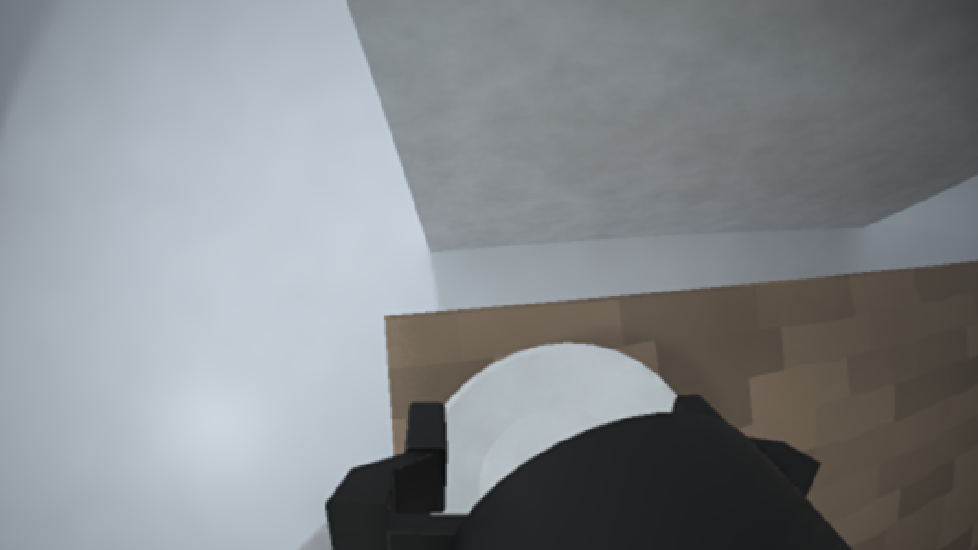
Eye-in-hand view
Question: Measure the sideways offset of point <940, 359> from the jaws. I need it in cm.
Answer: Right: 39.5 cm.

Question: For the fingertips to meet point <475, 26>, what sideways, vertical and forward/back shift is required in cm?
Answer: Left: 0.9 cm; up: 18.0 cm; forward: 22.0 cm.

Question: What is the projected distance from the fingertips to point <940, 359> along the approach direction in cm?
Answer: 8.6 cm.

